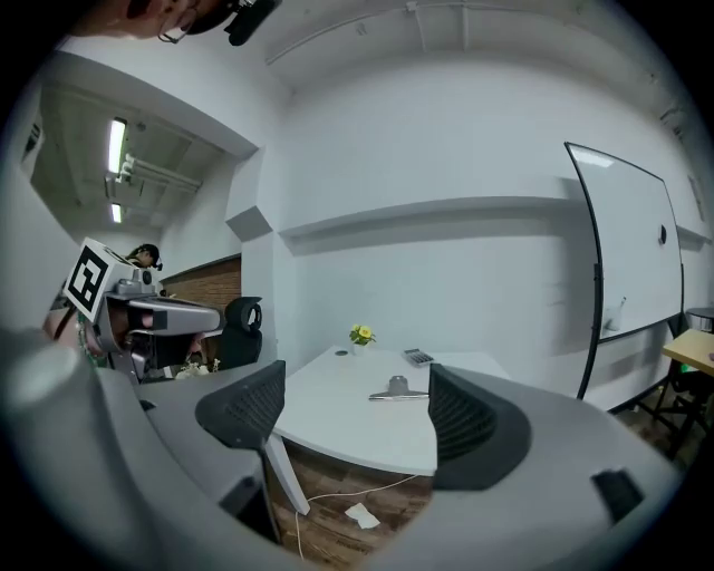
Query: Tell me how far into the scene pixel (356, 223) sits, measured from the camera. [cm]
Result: I'd say 101.6cm.
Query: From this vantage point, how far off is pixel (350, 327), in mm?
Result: Around 1026mm.
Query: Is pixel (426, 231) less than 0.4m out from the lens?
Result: No
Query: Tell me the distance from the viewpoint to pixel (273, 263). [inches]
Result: The depth is 40.5in.
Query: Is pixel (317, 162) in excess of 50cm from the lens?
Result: Yes
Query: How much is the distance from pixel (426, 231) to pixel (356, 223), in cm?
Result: It comes to 42.4cm.
